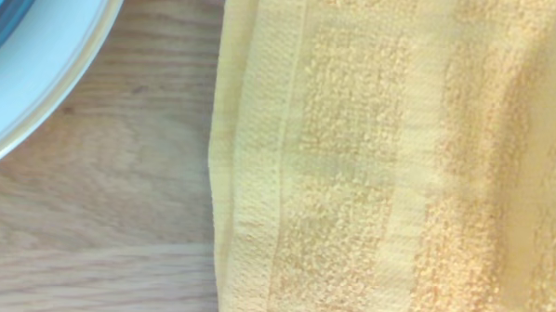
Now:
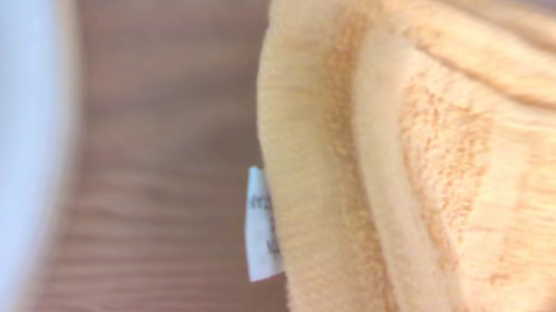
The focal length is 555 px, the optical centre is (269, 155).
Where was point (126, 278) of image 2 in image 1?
[183, 68]
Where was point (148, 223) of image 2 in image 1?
[199, 25]
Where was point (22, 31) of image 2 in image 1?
out of view
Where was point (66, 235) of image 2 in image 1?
[138, 31]
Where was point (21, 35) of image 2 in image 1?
out of view
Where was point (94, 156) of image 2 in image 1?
out of view
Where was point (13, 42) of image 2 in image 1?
out of view
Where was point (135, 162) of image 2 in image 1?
out of view
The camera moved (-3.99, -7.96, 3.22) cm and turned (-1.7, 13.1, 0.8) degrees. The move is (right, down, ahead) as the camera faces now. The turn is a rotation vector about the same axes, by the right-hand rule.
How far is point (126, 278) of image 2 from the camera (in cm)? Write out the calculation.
Same point in image 1: (183, 68)
Lens distortion: small
With the camera's turn undone = (183, 68) rotated by (1.7, -13.1, -0.8) degrees = (43, 47)
Disparity in y = 47 - 278 = -231 px
Pixels from centre = 47 - 155 = -108 px
Depth = (focal length · move down - pixels from centre · move ahead) / disparity = (555 · (-7.96) - (-108) · 3.22) / (-231) = (-4417.8 - (-347.76)) / (-231) = -4070.04 / (-231) = 17.6 cm
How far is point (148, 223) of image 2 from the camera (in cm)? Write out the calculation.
Same point in image 1: (199, 25)
Lens distortion: small
With the camera's turn undone = (199, 25) rotated by (1.7, -13.1, -0.8) degrees = (61, 1)
Disparity in y = 1 - 223 = -222 px
Pixels from centre = 1 - 155 = -154 px
Depth = (focal length · move down - pixels from centre · move ahead) / disparity = (555 · (-7.96) - (-154) · 3.22) / (-222) = (-4417.8 - (-495.88)) / (-222) = -3921.92 / (-222) = 17.7 cm
